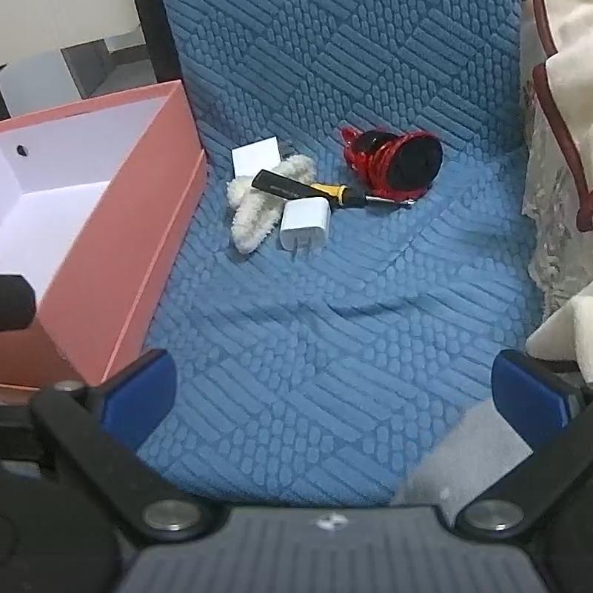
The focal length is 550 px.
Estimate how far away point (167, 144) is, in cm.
53.9
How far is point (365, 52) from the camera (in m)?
0.54
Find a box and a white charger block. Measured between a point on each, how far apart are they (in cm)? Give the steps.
Box: at (81, 197), depth ≈ 66.2 cm
White charger block: at (307, 217), depth ≈ 51.0 cm
Offset in the image plane ≈ 30.7 cm
Depth offset = 66.2 - 51.0 = 15.2 cm
Straight-line distance = √(offset in the image plane² + depth offset²) = √(30.7² + 15.2²) = 34.3 cm
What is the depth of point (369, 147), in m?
0.53
